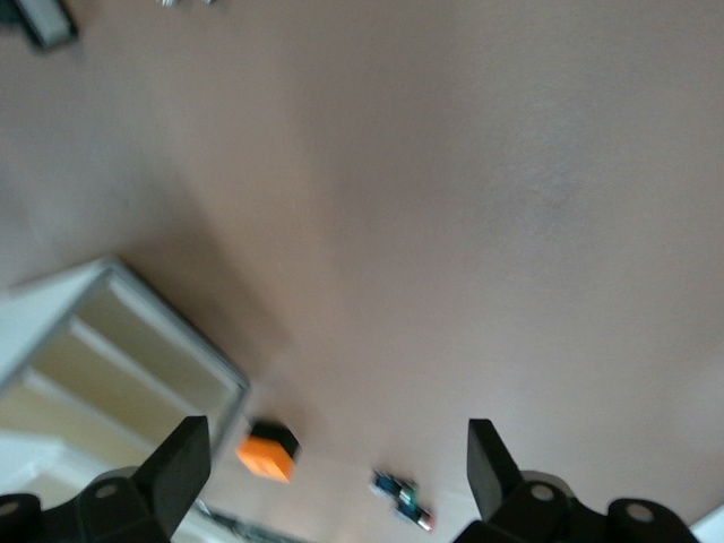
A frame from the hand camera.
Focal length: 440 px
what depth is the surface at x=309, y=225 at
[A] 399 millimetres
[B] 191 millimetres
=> [A] 399 millimetres
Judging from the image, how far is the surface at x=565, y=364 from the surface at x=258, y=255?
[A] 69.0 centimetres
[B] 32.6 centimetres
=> [B] 32.6 centimetres
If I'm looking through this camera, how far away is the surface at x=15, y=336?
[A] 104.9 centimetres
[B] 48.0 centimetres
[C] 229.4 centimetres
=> [B] 48.0 centimetres
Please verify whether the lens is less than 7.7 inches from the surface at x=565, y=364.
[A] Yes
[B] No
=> [B] No
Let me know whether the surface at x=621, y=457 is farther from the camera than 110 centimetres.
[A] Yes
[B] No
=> [B] No
